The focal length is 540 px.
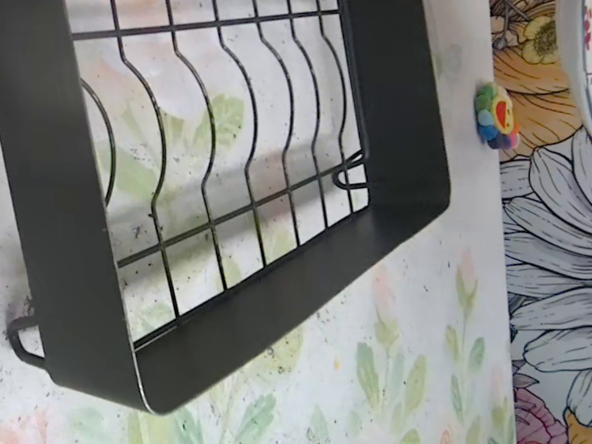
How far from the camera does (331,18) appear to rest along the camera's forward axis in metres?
0.393

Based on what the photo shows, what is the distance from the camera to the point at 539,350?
0.815m

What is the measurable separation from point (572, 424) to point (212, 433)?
0.609 meters

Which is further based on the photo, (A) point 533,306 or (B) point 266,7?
(A) point 533,306

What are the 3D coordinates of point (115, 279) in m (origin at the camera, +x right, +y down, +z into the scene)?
(-0.050, 0.016, 0.149)

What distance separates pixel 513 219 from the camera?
2.724ft

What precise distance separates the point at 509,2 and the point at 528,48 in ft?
0.207

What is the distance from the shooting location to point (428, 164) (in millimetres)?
393

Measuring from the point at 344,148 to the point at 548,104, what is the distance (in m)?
0.482

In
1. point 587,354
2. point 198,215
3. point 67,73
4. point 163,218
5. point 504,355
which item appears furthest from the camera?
point 587,354

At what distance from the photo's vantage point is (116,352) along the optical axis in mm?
157

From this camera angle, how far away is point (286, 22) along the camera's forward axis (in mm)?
362

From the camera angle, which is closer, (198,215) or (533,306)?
(198,215)

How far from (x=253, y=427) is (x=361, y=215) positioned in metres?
0.148

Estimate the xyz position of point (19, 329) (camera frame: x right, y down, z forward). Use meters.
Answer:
(-0.105, 0.040, 0.193)

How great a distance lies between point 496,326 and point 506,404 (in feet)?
0.263

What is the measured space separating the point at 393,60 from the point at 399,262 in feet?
0.591

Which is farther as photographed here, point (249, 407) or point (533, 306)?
point (533, 306)

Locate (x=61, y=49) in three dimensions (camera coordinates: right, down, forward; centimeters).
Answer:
(-6.4, -4.5, 14.0)

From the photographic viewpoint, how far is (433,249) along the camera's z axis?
0.574 meters

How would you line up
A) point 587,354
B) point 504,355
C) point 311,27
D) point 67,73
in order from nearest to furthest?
point 67,73
point 311,27
point 504,355
point 587,354

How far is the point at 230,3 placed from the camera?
1.040 feet

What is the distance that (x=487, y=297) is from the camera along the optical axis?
27.35 inches
